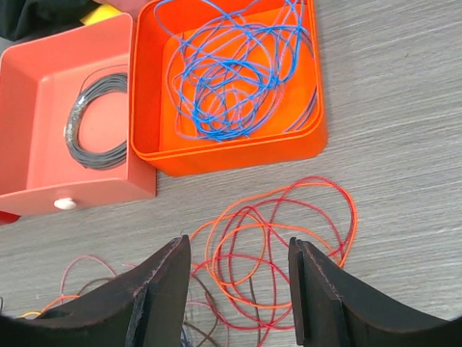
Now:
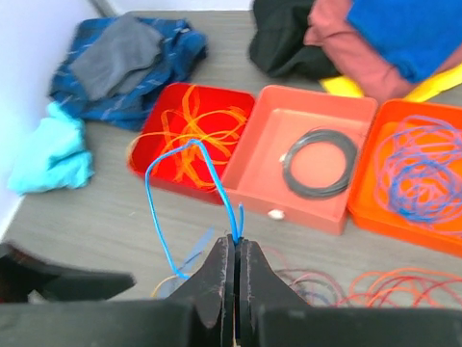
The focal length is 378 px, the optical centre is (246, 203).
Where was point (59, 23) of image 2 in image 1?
out of view
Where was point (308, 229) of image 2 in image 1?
[119, 205]
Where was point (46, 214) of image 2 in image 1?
out of view
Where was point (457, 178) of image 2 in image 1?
[262, 69]
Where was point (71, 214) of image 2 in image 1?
out of view
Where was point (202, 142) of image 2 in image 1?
out of view
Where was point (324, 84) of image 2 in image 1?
[87, 24]
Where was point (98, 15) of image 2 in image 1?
out of view
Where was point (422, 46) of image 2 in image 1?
out of view
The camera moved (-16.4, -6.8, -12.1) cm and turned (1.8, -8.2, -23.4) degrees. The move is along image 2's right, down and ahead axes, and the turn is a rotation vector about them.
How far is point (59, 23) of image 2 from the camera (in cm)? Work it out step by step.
In image 1: out of view, so can't triangulate
Depth by eye ≈ 82.3 cm
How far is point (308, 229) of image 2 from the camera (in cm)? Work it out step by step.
In image 1: (119, 205)
Lens distortion: small
With the camera's turn undone = (119, 205) rotated by (-1.8, 8.2, 23.4) degrees = (182, 178)
Parallax in x = 182 − 308 = -126 px
Pixels from centre = 182 − 246 = -64 px
Depth = (focal length × move right − pixels from centre × move ahead) / parallax = (378 × (-16.4) − (-64) × (-12.1)) / (-126) = (-6199.2 − 774.4) / (-126) = -6973.6 / (-126) = 55.3 cm
